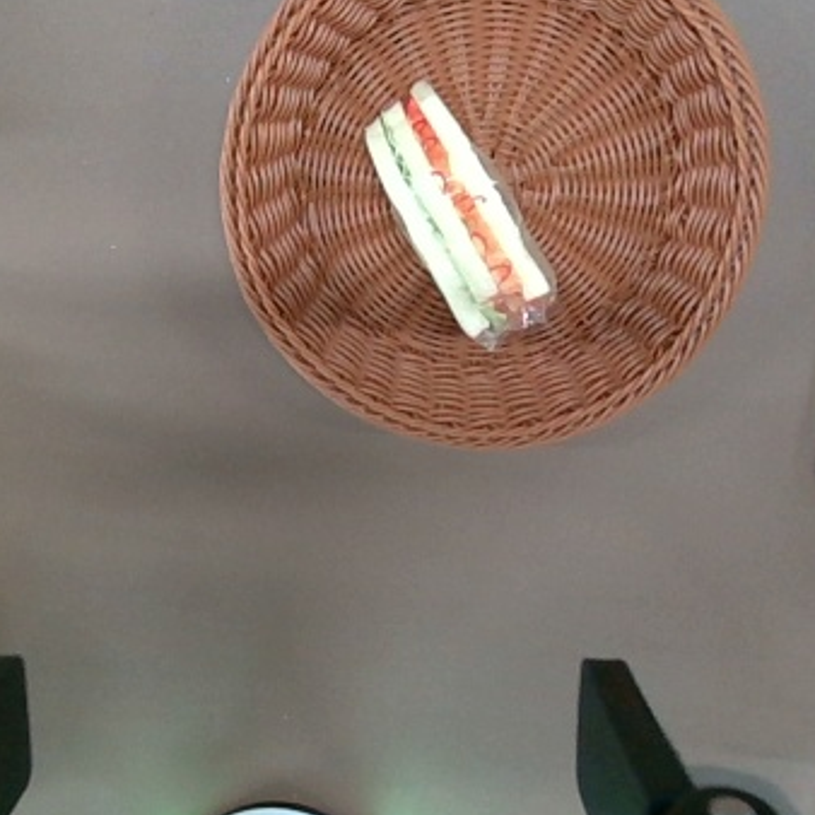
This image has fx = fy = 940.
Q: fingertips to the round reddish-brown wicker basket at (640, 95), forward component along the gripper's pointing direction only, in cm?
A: About 38.7 cm
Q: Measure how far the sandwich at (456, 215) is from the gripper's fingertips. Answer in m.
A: About 0.338 m
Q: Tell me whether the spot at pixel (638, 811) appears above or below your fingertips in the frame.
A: Below
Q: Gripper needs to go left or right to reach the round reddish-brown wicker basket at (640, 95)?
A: Right
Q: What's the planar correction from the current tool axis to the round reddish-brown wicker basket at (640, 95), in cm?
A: Right: 16.0 cm; up: 14.5 cm
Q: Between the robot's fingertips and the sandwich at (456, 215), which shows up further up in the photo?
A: The sandwich at (456, 215)
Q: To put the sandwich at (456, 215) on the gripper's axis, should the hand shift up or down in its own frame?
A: Up
